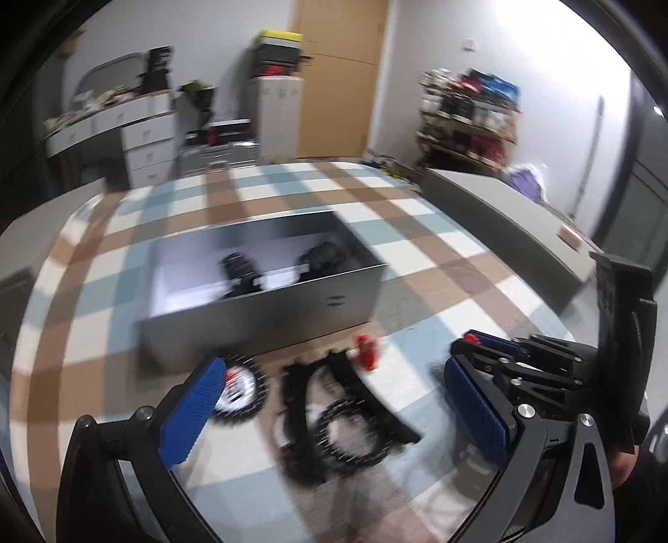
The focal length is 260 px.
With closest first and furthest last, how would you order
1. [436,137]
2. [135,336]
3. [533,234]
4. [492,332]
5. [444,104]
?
[135,336] → [492,332] → [533,234] → [444,104] → [436,137]

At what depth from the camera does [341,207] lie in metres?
0.405

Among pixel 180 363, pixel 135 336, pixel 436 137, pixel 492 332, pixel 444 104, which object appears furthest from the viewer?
pixel 436 137

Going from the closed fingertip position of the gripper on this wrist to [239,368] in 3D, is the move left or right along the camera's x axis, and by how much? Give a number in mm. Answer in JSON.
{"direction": "left", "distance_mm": 68}

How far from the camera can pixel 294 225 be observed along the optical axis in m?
0.241

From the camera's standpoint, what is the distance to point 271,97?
1242 mm

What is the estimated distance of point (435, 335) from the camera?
0.741 feet

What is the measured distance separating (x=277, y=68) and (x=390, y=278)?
1736 mm

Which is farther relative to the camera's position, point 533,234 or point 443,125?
point 443,125

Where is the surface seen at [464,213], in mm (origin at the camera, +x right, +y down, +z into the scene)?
(266, -147, 465)

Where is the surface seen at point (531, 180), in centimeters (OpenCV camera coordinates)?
(103.9, -55.6, 97.6)

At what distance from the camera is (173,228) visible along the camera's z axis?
31.6 centimetres

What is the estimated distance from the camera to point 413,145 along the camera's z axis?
190.3cm

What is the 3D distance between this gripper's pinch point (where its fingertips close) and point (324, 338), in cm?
8.2

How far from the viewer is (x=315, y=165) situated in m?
0.581

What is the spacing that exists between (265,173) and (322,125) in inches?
75.39

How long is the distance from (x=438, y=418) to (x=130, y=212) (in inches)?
21.25

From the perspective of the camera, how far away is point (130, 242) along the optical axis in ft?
0.921

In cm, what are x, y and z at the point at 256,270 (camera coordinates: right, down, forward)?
(-6.3, -1.2, 20.1)

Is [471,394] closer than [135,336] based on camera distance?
Yes

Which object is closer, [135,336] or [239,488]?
[239,488]

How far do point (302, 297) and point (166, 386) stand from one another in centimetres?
12.8

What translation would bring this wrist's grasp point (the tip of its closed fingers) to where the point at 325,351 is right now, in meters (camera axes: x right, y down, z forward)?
(-0.008, 0.018, 0.071)

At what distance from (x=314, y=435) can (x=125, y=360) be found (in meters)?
0.171

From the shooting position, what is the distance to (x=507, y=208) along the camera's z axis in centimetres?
42.1

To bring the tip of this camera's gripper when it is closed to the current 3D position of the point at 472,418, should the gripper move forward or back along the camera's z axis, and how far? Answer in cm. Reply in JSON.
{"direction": "back", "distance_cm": 5.6}

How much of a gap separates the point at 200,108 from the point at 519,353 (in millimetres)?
2033
